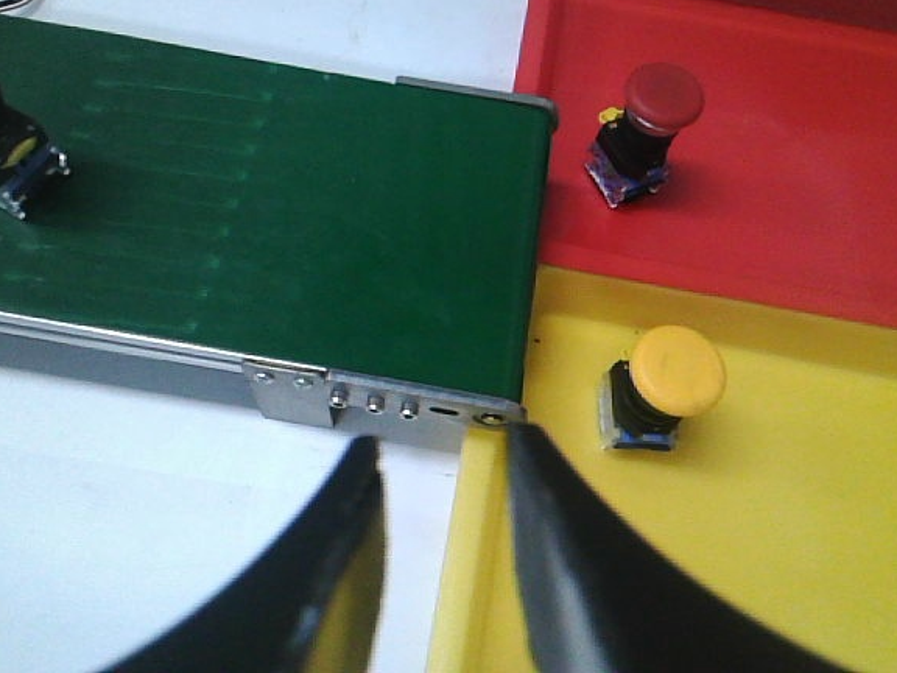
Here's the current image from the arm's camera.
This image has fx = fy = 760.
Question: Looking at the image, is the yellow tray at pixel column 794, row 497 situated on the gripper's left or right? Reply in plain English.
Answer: The yellow tray at pixel column 794, row 497 is positioned to the gripper's right.

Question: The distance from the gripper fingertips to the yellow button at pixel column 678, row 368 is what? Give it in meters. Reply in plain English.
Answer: The gap from the gripper tips to the yellow button at pixel column 678, row 368 is around 0.212 m.

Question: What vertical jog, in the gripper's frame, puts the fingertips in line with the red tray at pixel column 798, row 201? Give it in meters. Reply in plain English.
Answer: The up/down offset of the red tray at pixel column 798, row 201 from the tool axis, in the gripper's frame, is 0.039 m down.

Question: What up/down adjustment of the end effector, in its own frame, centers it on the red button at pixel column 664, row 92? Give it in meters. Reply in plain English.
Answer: The gripper's vertical error to the red button at pixel column 664, row 92, expressed in its own frame, is 0.027 m up.

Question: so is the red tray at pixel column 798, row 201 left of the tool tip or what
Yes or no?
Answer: no

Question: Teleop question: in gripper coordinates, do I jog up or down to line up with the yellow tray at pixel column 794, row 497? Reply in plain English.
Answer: To aim directly at the yellow tray at pixel column 794, row 497, the end effector must shift, in its own frame, down.

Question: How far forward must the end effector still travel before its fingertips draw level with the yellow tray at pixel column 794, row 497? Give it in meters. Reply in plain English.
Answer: The approach-axis offset between the TCP and the yellow tray at pixel column 794, row 497 is 0.202 m.

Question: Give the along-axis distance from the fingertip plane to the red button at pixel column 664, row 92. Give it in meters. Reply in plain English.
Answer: The gripper's remaining advance to be level with the red button at pixel column 664, row 92 is 0.276 m.

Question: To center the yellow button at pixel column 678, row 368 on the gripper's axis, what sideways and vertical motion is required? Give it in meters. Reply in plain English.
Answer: To center the yellow button at pixel column 678, row 368 on the tool axis, the gripper moves 0.091 m to the right and 0.069 m down.

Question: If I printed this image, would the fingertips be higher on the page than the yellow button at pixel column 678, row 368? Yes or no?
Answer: No.

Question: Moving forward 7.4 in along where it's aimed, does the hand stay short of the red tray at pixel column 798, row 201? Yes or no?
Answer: yes

